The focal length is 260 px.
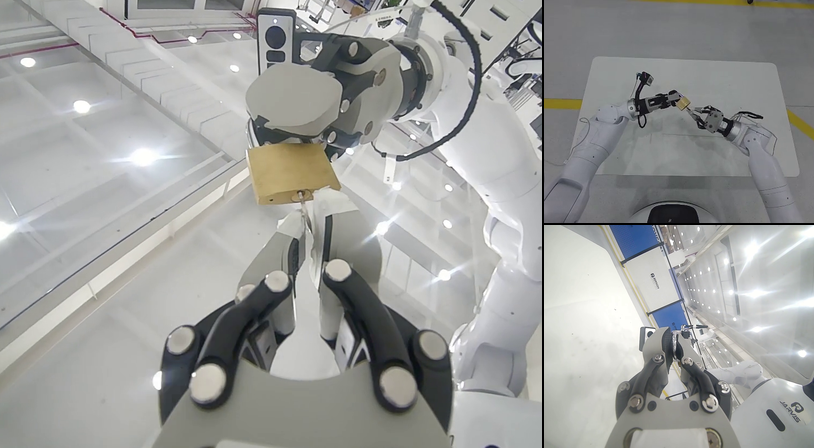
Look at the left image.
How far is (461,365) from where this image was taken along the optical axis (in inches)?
15.88

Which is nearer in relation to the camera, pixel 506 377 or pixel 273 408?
pixel 273 408

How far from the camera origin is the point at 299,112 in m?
0.137

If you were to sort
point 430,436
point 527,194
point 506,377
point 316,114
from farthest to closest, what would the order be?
point 506,377
point 527,194
point 316,114
point 430,436

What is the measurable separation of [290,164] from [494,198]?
317 millimetres

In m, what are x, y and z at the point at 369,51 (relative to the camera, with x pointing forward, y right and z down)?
(0.164, 0.069, -0.121)

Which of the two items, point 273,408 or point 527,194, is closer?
point 273,408

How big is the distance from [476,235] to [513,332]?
226.29 inches

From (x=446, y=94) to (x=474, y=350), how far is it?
0.416m

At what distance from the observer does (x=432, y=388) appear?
0.062 m

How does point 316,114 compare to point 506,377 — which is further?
point 506,377

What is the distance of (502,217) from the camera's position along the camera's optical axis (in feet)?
1.028

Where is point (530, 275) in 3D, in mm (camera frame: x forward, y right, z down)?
(321, 367, 75)

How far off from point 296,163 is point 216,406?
116 millimetres

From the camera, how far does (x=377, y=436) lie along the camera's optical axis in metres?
0.052

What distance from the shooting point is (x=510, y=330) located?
0.363 meters

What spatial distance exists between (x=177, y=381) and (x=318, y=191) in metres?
0.095

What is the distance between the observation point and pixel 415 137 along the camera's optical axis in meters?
5.429

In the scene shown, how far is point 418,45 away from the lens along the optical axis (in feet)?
0.679

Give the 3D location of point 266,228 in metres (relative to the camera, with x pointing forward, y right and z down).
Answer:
(3.532, -0.032, 0.049)

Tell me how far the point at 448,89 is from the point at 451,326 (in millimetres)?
4509

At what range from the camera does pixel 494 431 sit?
0.874ft

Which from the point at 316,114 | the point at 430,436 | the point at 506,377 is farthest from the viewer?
the point at 506,377
